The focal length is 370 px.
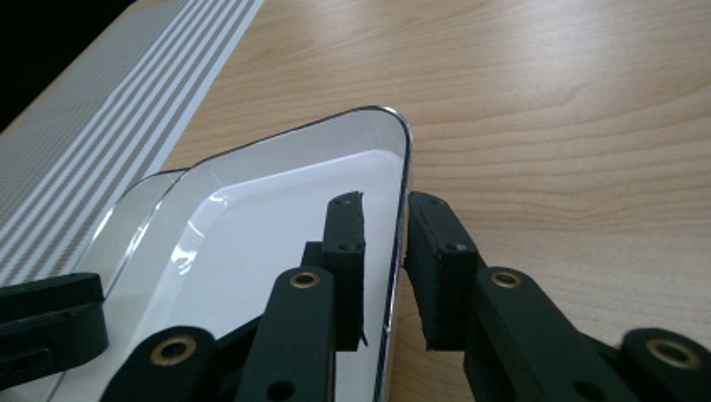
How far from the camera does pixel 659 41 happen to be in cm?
17.9

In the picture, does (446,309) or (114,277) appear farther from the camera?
(114,277)

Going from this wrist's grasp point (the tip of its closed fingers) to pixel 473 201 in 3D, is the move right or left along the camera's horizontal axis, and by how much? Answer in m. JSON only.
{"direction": "right", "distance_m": 0.044}

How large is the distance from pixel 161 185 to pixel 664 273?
235 mm

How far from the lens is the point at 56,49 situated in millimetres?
562

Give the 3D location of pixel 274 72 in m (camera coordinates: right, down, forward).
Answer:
(-0.065, -0.103, 0.293)

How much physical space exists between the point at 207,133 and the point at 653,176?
0.269 m

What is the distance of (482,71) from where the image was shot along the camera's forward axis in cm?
21.0

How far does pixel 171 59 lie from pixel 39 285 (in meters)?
0.297

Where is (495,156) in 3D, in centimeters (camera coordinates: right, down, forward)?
(6.7, -2.1, 17.3)

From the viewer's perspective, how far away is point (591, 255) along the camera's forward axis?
0.133 metres

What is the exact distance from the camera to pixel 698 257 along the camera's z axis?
0.122 m

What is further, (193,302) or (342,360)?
(193,302)

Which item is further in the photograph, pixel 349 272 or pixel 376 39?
pixel 376 39

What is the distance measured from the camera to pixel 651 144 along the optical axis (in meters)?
0.150

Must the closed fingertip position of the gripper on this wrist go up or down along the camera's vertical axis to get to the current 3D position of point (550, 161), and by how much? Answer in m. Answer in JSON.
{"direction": "up", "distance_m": 0.024}

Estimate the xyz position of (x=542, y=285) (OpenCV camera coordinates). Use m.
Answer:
(0.069, 0.031, 0.133)

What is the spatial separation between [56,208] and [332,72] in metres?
0.245

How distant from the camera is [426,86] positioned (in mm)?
219

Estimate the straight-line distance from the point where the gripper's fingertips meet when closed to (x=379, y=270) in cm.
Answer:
2.9

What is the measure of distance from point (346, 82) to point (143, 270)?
17.0 cm

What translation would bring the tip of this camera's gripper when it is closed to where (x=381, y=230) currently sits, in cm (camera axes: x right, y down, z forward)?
(0.2, 0.6, 4.0)

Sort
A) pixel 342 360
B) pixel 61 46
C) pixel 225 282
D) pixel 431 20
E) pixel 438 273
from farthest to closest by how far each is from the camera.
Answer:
pixel 61 46, pixel 431 20, pixel 225 282, pixel 342 360, pixel 438 273

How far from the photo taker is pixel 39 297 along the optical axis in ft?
0.533

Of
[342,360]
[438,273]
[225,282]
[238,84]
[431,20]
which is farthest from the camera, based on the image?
[238,84]

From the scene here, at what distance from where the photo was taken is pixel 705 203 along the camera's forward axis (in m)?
0.130

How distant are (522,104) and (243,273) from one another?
16.4 centimetres
